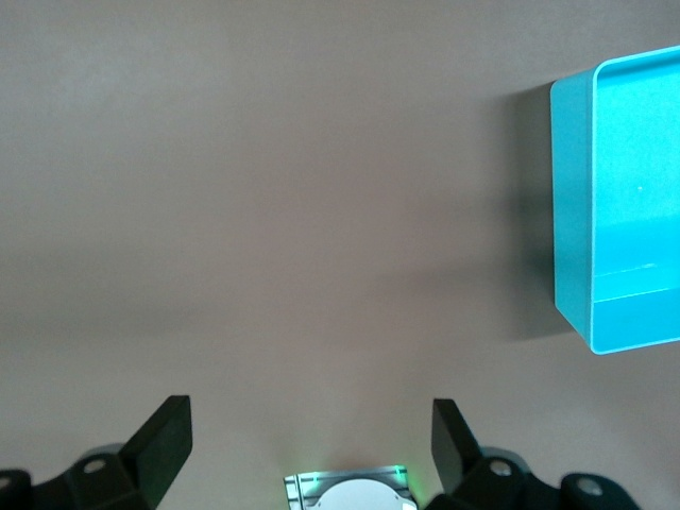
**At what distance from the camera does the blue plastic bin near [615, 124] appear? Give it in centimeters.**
48.4 cm.

